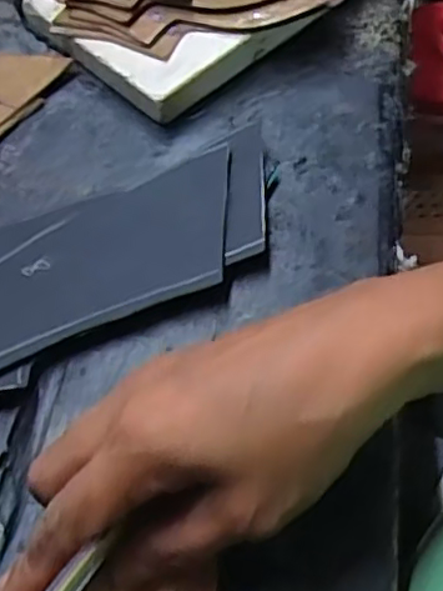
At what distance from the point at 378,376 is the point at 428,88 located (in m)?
0.508

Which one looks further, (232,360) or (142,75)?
(142,75)

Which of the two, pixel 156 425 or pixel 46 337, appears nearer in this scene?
pixel 156 425

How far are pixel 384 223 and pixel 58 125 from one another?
0.609 feet

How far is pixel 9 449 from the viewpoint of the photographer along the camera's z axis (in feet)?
0.969

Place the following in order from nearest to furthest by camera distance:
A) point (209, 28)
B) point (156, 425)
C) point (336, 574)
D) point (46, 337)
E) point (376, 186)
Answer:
point (156, 425), point (336, 574), point (46, 337), point (376, 186), point (209, 28)

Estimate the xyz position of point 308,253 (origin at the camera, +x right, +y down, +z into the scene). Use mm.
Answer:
(40, -20, 338)

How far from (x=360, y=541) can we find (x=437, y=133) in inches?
19.99

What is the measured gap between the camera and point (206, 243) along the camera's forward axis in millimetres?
332

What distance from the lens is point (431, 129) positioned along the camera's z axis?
2.244 ft

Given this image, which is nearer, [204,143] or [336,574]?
[336,574]

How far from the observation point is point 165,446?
0.711ft

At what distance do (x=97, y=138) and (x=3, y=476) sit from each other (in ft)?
0.612

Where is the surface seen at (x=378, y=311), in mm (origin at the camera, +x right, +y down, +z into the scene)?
(50, 5, 236)

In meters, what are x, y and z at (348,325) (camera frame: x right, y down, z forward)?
(0.040, 0.009, 0.230)

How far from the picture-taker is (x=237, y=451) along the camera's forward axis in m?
0.217

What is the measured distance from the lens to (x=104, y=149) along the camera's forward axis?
385 mm

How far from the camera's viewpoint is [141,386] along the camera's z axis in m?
0.235

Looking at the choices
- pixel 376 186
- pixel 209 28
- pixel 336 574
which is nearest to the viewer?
pixel 336 574

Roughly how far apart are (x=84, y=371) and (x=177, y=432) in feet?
0.356

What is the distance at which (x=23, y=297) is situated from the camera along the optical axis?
0.323 meters

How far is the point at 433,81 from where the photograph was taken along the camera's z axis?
2.173 feet

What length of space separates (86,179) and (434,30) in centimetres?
46.6
